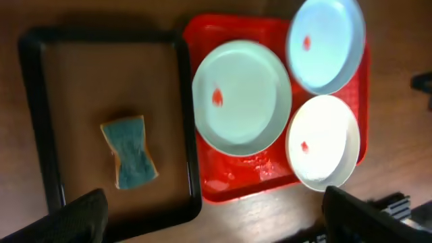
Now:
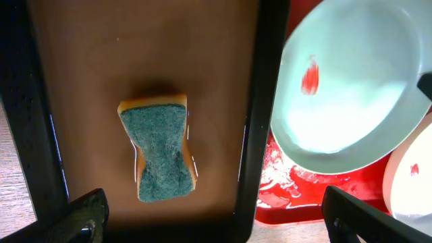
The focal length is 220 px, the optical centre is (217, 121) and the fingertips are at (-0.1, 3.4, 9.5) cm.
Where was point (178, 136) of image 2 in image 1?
[140, 139]
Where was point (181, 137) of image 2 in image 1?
[143, 140]
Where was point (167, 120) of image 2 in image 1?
[132, 129]
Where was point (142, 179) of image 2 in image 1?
[120, 173]
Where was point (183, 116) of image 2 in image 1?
[142, 125]
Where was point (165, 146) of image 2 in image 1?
[133, 146]
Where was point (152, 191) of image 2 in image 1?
[127, 180]
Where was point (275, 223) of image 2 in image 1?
[221, 201]
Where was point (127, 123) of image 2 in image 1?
[107, 134]
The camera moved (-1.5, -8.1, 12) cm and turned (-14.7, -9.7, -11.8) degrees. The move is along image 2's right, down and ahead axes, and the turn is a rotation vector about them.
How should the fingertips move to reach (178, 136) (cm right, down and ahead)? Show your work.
Same point in image 1: (140, 139)
Lens distortion: small
Without the rotation = (140, 139) rotated by (14.7, 9.7, 11.8) degrees = (182, 71)
Parallax in y = 71 - 136 = -65 px
Pixels from centre = 71 - 121 = -50 px
Depth = (focal length * move down - pixels from centre * move ahead) / parallax = (220 * (-8.1) - (-50) * 12) / (-65) = (-1782 - (-600)) / (-65) = -1182 / (-65) = 18.2 cm
Right of the camera = (x - centre x) * depth / focal length = (178 - 217) * 18.2 / 220 = -3.2 cm
Down from the camera = (y - centre y) * depth / focal length = (136 - 121) * 18.2 / 220 = 1.2 cm
From the fingertips = (right, down, depth) - fingertips = (-3.2, 1.2, 18.2) - (-0.1, 3.4, 9.5) = (-3.1, -2.2, 8.7) cm
Would closing now pinch that exact spot? no
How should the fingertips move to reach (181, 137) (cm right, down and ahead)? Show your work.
Same point in image 1: (143, 140)
Lens distortion: small
Without the rotation = (143, 140) rotated by (14.7, 9.7, 11.8) degrees = (185, 72)
Parallax in y = 72 - 137 = -65 px
Pixels from centre = 72 - 121 = -49 px
Depth = (focal length * move down - pixels from centre * move ahead) / parallax = (220 * (-8.1) - (-49) * 12) / (-65) = (-1782 - (-588)) / (-65) = -1194 / (-65) = 18.4 cm
Right of the camera = (x - centre x) * depth / focal length = (181 - 217) * 18.4 / 220 = -3.0 cm
Down from the camera = (y - centre y) * depth / focal length = (137 - 121) * 18.4 / 220 = 1.3 cm
From the fingertips = (right, down, depth) - fingertips = (-3.0, 1.3, 18.4) - (-0.1, 3.4, 9.5) = (-2.9, -2.1, 8.9) cm
Would closing now pinch that exact spot? no
